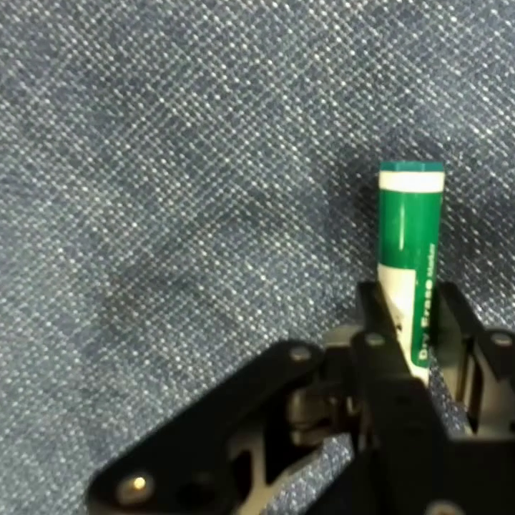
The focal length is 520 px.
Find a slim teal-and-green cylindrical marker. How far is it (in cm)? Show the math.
Pixel: (412, 179)
Edges: (377, 271), (435, 272)
Size in the image = √((435 − 377)² + (272 − 271)²) = 58 px
True size ≈ 1.7 cm
Depth = focal length × true size / size in the image = 520 × 1.7 / 58 = 15.2 cm
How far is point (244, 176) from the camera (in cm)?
18.5
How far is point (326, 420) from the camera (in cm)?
12.2
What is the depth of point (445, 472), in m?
0.076
